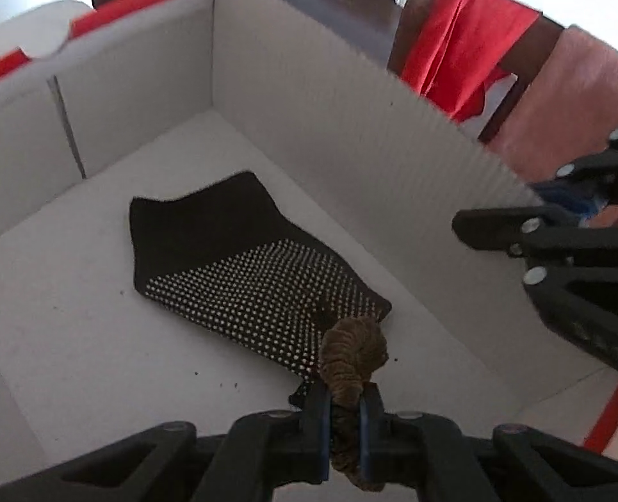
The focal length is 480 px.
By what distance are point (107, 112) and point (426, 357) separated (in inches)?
8.19

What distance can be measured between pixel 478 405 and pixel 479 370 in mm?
19

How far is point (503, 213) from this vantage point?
15.8 centimetres

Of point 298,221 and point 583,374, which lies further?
point 298,221

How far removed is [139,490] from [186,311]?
15.6 cm

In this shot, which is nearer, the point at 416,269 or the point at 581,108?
the point at 416,269

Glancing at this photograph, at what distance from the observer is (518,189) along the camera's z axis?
0.517 ft

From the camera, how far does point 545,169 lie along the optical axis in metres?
0.44

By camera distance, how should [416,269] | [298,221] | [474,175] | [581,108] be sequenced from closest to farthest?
[474,175]
[416,269]
[298,221]
[581,108]

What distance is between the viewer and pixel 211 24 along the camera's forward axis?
24.0 centimetres

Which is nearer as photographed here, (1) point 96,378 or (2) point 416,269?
(1) point 96,378

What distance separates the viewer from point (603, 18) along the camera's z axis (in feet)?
3.88

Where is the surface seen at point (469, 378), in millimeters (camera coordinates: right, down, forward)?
(79, 63, 222)

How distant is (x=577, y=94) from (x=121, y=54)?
0.39m

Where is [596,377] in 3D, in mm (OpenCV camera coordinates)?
(116, 51, 164)

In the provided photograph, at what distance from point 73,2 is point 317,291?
0.37m

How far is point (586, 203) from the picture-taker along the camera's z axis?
0.14 metres

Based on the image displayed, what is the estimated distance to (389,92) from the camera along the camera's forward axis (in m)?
0.18

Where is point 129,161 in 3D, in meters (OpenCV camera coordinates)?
(-0.106, -0.053, 0.266)

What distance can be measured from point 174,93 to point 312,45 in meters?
0.10

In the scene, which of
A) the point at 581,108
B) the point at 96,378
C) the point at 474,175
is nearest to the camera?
the point at 474,175

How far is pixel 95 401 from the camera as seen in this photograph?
196 mm

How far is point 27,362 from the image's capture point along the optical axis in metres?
0.20
